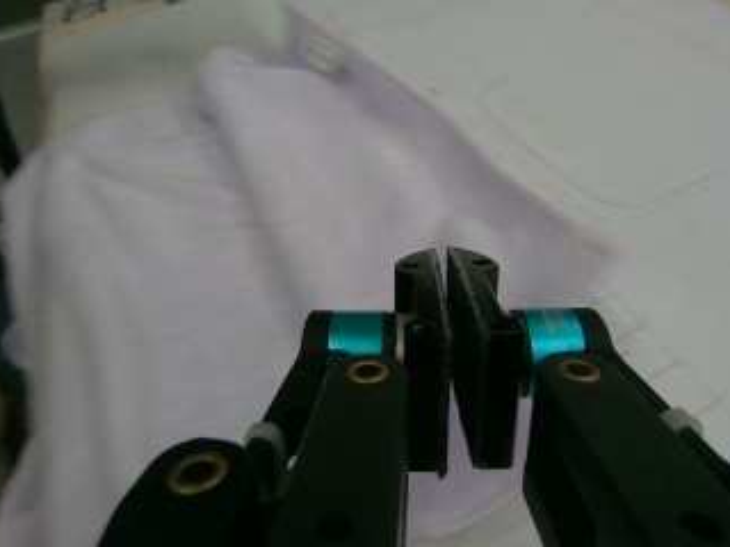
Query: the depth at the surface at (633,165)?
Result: 0.27 meters
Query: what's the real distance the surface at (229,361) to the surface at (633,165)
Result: 0.24 meters
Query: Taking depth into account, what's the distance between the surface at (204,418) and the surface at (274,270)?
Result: 0.08 meters
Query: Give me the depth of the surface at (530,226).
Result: 0.25 meters
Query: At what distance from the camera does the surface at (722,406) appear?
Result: 0.18 meters
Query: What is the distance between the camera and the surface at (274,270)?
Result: 0.25 meters
